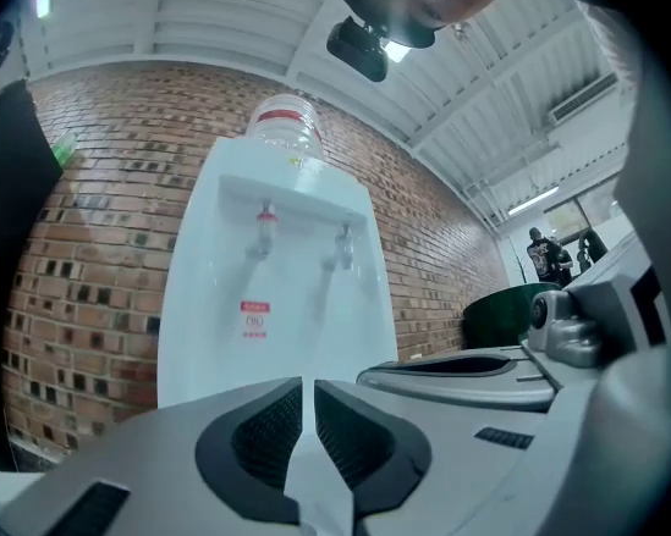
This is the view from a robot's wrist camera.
The dispenser at (279, 292) appears at a camera distance of 21.8 cm.
As far as I can tell, point (204, 324) is 15.2 cm from the camera.
From the viewpoint of this photo, point (355, 158) is 113.1 cm away.
Along the optical axis, point (335, 221) is offset behind point (386, 354) by 5.6 cm.
As far as I can tell, point (256, 377) is 16.7 cm from the camera.
The camera is separated from point (232, 233) by 20.7 cm.
Along the camera's viewing axis, point (432, 160) is 244.4 cm out.
Going straight from point (256, 377) to the dispenser at (279, 292) covers 10.3 cm.
